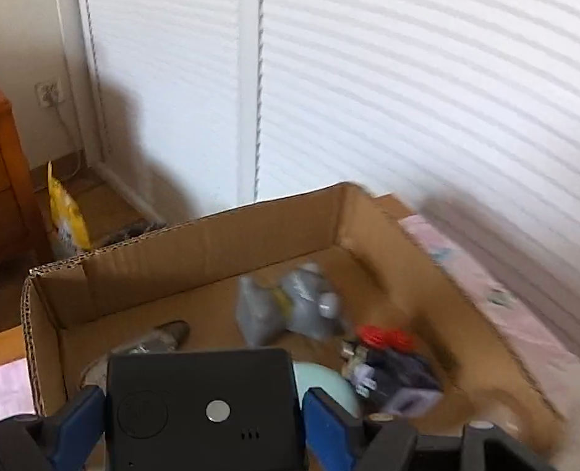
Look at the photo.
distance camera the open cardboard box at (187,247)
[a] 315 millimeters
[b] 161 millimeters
[a]
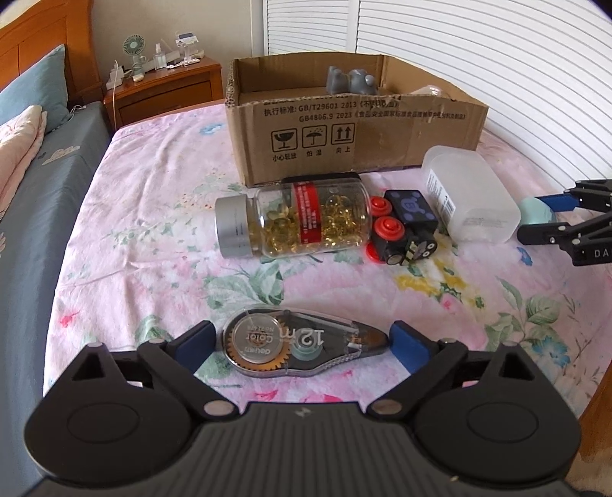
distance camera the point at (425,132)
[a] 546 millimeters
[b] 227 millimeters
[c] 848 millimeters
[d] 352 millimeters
[b]
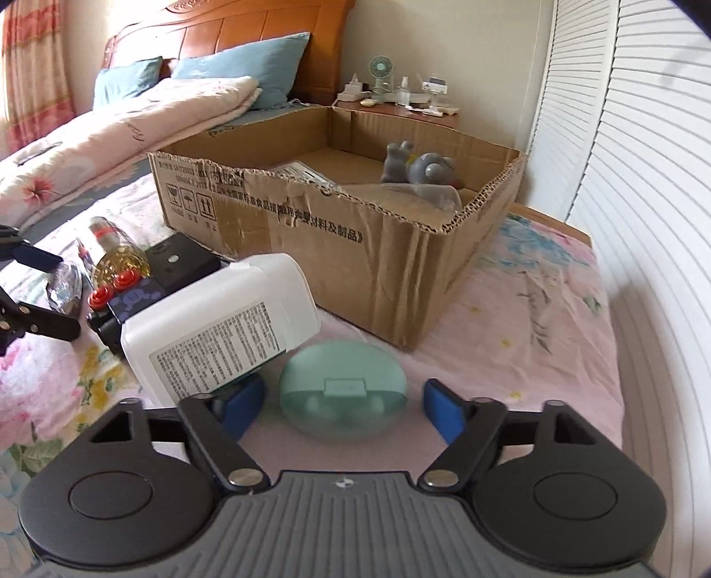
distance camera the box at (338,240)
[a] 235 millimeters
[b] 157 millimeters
[b]
